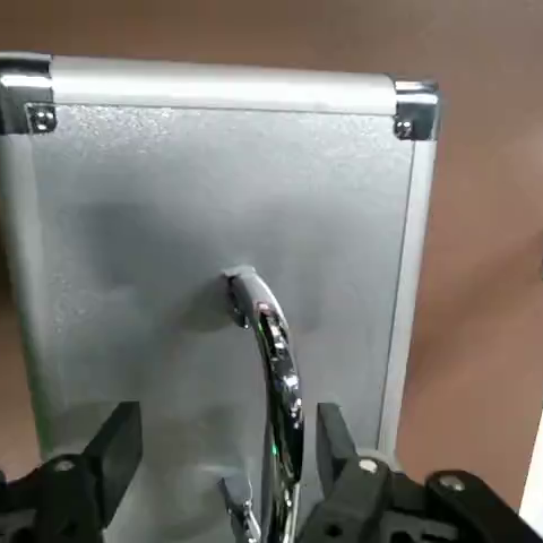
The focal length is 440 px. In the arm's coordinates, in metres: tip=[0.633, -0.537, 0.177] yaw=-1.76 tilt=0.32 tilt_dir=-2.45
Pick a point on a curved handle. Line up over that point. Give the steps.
Curved handle: at (274, 363)
Where the gripper would land: (222, 390)
Error right in the image ≈ 0.010 m
Error up in the image ≈ 0.033 m
Image right, in the arm's axes = (cos(yaw), sin(yaw)) = (cos(-1.76), sin(-1.76)) = (-0.188, -0.982)
Image up, in the arm's axes = (-sin(yaw), cos(yaw)) = (0.982, -0.188)
Move = error right × image right + error up × image up = 0.010 × (-0.188, -0.982) + 0.033 × (0.982, -0.188) = (0.031, -0.016) m
Target = tip + move = (0.633, -0.537) + (0.031, -0.016) = (0.664, -0.553) m
Length of the move = √(0.031² + (-0.016)²) = 0.035 m
Lined up before the move (within 0.02 m)? 0.035 ≥ 0.02, so no
